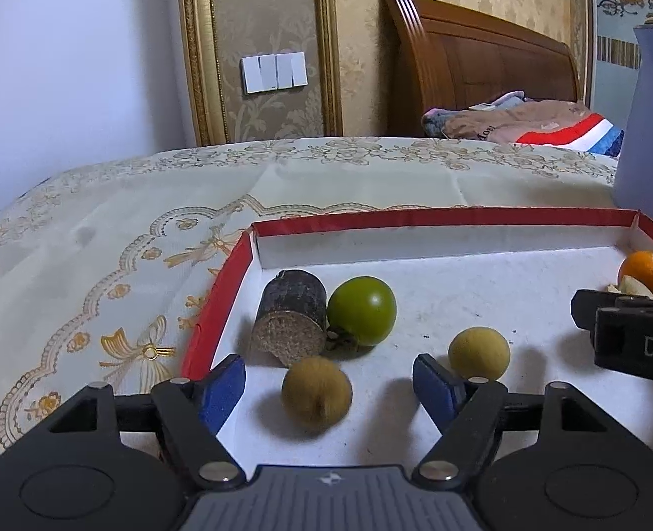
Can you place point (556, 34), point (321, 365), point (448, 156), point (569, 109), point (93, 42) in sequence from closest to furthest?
point (321, 365) < point (448, 156) < point (93, 42) < point (569, 109) < point (556, 34)

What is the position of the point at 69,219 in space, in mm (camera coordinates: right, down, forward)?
(-302, -55, 364)

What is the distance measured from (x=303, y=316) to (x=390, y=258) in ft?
0.336

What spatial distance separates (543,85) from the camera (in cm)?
154.0

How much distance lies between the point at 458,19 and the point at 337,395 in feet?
4.665

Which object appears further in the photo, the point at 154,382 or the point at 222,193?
the point at 222,193

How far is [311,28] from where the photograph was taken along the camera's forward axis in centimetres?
82.2

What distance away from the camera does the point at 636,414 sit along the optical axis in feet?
0.411

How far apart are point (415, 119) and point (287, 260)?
0.976m

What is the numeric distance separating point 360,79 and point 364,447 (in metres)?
1.093

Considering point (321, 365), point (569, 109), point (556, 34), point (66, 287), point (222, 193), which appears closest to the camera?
point (321, 365)

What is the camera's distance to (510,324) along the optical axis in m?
0.190

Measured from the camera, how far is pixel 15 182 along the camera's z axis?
0.598 m

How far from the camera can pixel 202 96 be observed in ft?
2.394

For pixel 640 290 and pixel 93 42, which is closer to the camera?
pixel 640 290

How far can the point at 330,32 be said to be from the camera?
847mm

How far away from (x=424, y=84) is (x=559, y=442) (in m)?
1.145

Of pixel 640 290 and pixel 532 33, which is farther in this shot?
pixel 532 33

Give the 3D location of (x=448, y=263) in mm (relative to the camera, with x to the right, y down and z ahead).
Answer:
(81, -1, 240)

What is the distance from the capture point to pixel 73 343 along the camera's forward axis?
195mm

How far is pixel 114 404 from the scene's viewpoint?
8.1cm

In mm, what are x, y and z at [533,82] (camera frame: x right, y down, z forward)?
(1014, -904, 1474)

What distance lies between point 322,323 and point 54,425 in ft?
0.397
